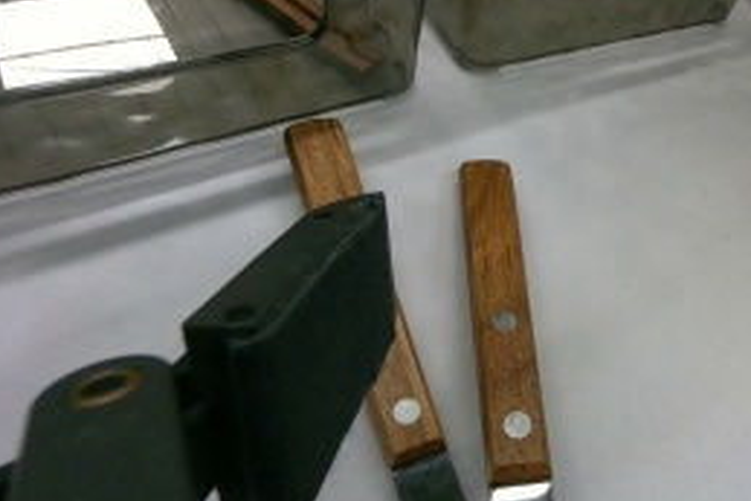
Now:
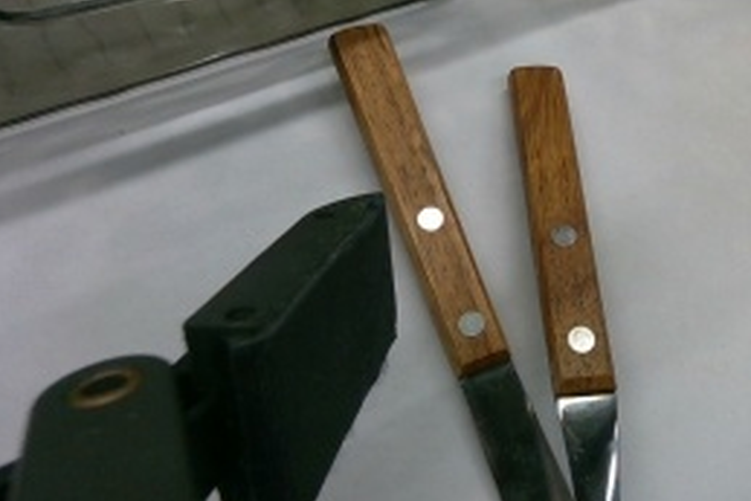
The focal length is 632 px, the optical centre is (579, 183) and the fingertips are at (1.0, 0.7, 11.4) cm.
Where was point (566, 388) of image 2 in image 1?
[500, 477]
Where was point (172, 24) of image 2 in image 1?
[129, 113]
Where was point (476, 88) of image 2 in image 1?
[427, 181]
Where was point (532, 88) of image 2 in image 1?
[480, 180]
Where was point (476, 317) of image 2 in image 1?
[413, 404]
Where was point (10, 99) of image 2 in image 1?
out of view
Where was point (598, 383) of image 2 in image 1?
[533, 471]
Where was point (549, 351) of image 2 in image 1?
[485, 441]
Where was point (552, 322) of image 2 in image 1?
[488, 408]
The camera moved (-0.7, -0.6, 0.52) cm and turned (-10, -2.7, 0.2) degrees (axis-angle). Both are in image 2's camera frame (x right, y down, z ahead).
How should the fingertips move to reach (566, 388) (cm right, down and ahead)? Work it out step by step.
In image 1: (500, 477)
Lens distortion: small
Without the rotation = (500, 477) rotated by (10, 2.7, -0.2) degrees = (535, 351)
Disparity in y = 351 - 388 = -37 px
Pixels from centre = 351 - 183 = 168 px
Depth = (focal length * move down - pixels from centre * move ahead) / disparity = (632 * (-0.6) - 168 * 0.52) / (-37) = (-379.2 - 87.36) / (-37) = -466.56 / (-37) = 12.6 cm
Right of the camera = (x - centre x) * depth / focal length = (566 - 579) * 12.6 / 632 = -0.3 cm
Down from the camera = (y - centre y) * depth / focal length = (388 - 183) * 12.6 / 632 = 4.1 cm
From the fingertips = (right, down, depth) - fingertips = (-0.3, 4.1, 12.6) - (1.0, 0.7, 11.4) = (-1.3, 3.4, 1.2) cm
Would closing now pinch that exact spot? no
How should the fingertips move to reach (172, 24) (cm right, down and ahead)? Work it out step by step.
In image 1: (129, 113)
Lens distortion: small
Without the rotation = (129, 113) rotated by (10, 2.7, -0.2) degrees = (158, 4)
Disparity in y = 4 - 24 = -20 px
Pixels from centre = 4 - 183 = -179 px
Depth = (focal length * move down - pixels from centre * move ahead) / disparity = (632 * (-0.6) - (-179) * 0.52) / (-20) = (-379.2 - (-93.08)) / (-20) = -286.12 / (-20) = 14.3 cm
Right of the camera = (x - centre x) * depth / focal length = (172 - 579) * 14.3 / 632 = -9.2 cm
Down from the camera = (y - centre y) * depth / focal length = (24 - 183) * 14.3 / 632 = -3.6 cm
From the fingertips = (right, down, depth) - fingertips = (-9.2, -3.6, 14.3) - (1.0, 0.7, 11.4) = (-10.2, -4.3, 2.9) cm
Would closing now pinch that exact spot? no
